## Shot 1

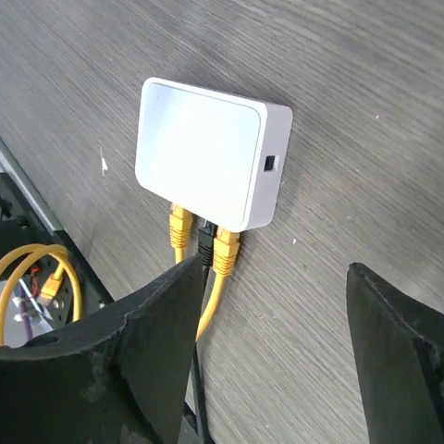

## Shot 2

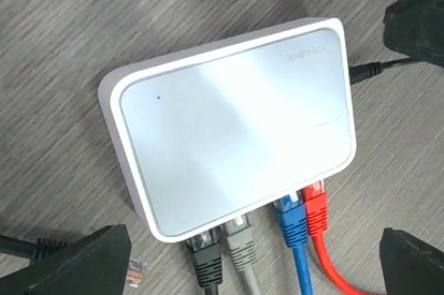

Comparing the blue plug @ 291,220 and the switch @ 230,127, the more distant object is the blue plug.
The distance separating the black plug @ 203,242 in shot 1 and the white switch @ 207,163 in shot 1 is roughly 5.1 cm.
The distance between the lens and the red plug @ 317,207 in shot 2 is 23.0 cm.
